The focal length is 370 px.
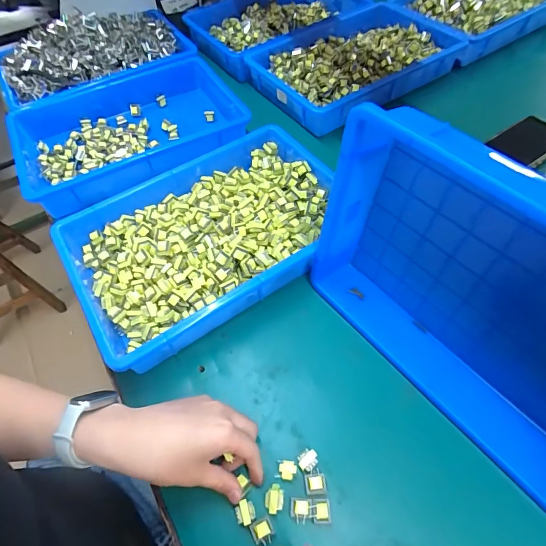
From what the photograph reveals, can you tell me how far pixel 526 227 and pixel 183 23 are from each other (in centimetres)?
81.3

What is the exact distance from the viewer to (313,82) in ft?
2.198

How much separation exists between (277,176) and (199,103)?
307 mm

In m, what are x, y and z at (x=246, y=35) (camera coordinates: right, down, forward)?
(-0.057, -0.518, 0.791)

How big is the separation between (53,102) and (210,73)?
0.294m

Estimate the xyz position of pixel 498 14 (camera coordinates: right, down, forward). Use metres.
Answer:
(0.455, -0.523, 0.742)

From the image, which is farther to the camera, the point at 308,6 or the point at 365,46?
the point at 308,6

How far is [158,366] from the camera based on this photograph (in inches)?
17.02

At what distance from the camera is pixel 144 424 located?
307 mm

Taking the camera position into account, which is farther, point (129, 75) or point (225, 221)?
point (129, 75)

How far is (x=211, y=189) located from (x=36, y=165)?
319 millimetres

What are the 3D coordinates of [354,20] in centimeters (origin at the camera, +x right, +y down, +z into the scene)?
(17.1, -53.3, 76.8)

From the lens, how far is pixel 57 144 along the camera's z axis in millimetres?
653

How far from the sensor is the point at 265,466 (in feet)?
1.221

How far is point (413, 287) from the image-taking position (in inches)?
16.90

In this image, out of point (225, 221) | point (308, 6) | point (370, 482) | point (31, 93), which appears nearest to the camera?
point (370, 482)

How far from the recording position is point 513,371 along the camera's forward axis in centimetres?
37.1

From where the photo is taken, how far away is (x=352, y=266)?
1.597ft

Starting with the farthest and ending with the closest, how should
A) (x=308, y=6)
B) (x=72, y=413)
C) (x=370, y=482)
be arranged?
(x=308, y=6), (x=370, y=482), (x=72, y=413)

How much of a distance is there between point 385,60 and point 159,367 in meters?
0.679

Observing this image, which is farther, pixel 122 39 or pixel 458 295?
pixel 122 39

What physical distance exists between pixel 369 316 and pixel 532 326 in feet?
0.537

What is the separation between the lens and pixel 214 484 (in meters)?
0.325
